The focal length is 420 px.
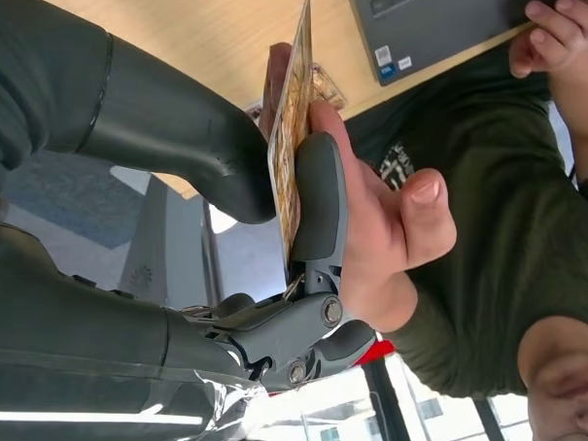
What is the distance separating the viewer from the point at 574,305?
0.477m

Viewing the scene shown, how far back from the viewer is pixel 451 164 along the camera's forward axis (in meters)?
0.600

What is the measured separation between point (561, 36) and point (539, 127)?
0.241 metres

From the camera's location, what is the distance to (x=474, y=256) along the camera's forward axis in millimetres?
552

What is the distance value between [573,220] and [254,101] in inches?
16.89

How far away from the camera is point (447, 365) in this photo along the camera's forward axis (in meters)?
0.535

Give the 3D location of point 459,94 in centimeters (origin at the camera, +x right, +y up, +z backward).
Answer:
(25.2, 19.2, -63.5)

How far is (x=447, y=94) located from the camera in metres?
0.641

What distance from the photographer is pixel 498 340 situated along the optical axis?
0.515m

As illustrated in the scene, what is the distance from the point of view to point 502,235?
1.757 ft

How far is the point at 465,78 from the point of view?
61.6cm

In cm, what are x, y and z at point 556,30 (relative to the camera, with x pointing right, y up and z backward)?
(24.5, 17.7, -38.6)

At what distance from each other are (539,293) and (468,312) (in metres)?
0.086

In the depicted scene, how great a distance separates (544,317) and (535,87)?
0.337 m

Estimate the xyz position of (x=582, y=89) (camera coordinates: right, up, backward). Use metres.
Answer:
(0.348, 0.158, -0.498)

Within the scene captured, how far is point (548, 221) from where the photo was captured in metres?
0.518

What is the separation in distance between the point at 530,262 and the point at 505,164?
0.145 m

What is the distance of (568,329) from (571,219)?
0.456ft
